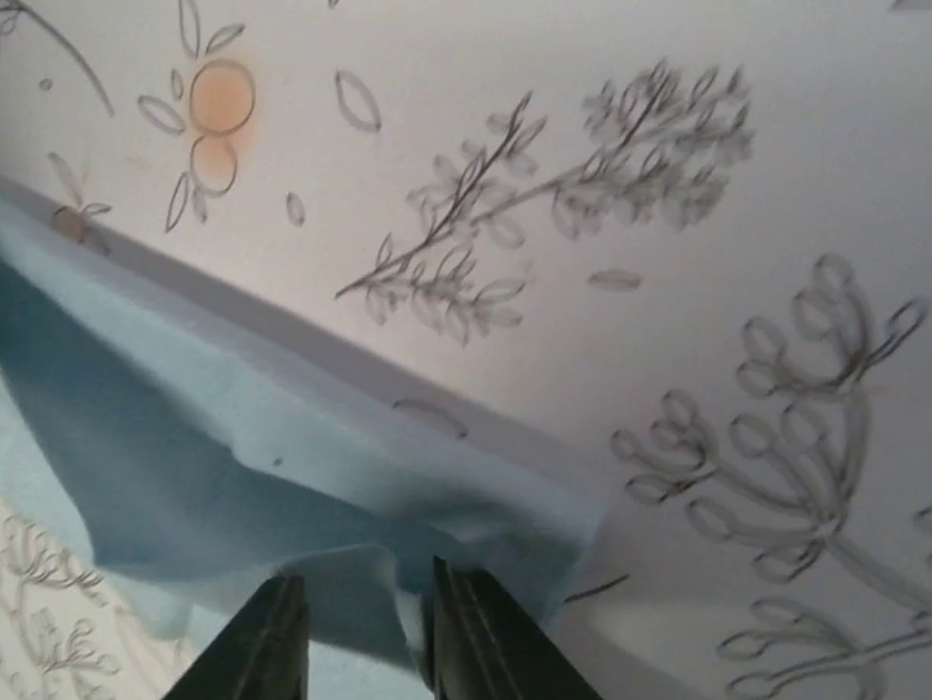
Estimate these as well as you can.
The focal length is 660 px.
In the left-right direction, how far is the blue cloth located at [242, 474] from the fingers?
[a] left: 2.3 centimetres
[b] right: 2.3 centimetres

a

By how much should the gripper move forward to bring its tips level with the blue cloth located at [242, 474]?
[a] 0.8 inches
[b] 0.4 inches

a

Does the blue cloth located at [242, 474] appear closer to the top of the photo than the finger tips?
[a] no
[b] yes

b

